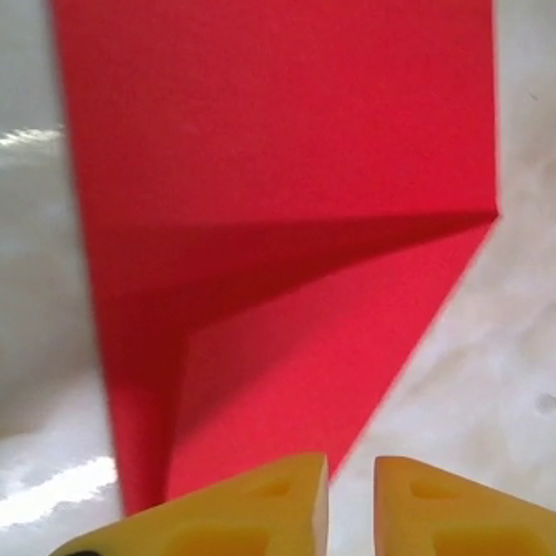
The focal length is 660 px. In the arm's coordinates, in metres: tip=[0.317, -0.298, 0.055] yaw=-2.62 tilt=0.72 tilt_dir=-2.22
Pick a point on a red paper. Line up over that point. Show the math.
Red paper: pixel (271, 10)
Where the gripper would land: (221, 395)
Offset right in the picture ≈ 0.012 m
Offset up in the picture ≈ 0.071 m
Picture right, in the arm's axes = (cos(yaw), sin(yaw)) = (cos(-2.62), sin(-2.62)) = (-0.867, -0.498)
Picture up, in the arm's axes = (-sin(yaw), cos(yaw)) = (0.498, -0.867)
Move = offset right · picture right + offset up · picture up = 0.012 · (-0.867, -0.498) + 0.071 · (0.498, -0.867) = (0.025, -0.068) m
New position = tip + move = (0.317, -0.298) + (0.025, -0.068) = (0.342, -0.366) m
Distance to move = √(0.025² + (-0.068)²) = 0.072 m
Lined up already (within 0.02 m)? 0.072 ≥ 0.02, so no
